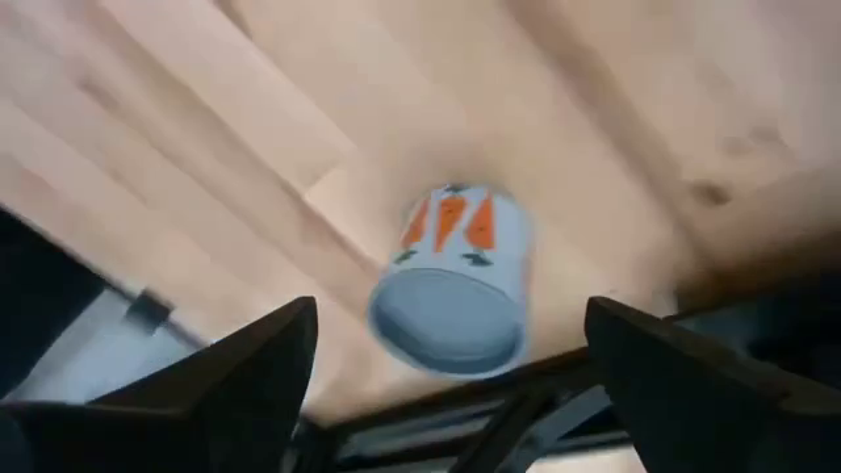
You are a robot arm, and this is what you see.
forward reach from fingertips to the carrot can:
4.9 centimetres
